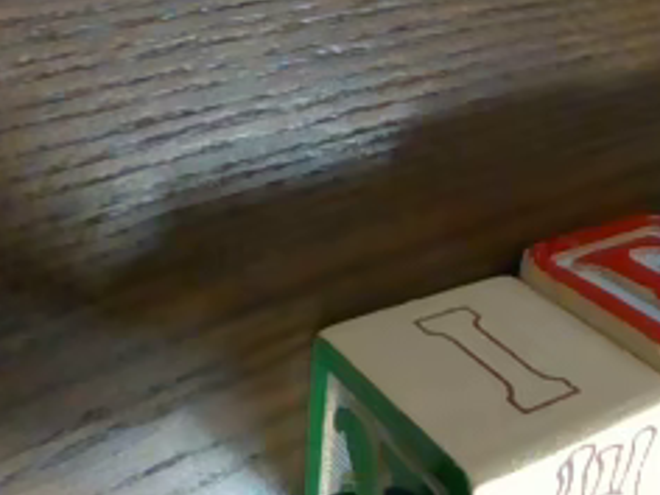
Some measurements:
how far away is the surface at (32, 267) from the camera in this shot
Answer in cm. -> Depth: 8.5 centimeters.
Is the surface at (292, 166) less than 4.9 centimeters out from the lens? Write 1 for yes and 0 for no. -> 0
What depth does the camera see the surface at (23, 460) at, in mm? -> Estimated at 94 millimeters.
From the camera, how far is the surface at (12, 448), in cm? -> 9.2 centimeters, roughly.
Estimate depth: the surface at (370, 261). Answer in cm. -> Close to 10.8 centimeters.
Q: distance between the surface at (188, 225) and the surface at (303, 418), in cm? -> About 3.3 centimeters, straight-line.
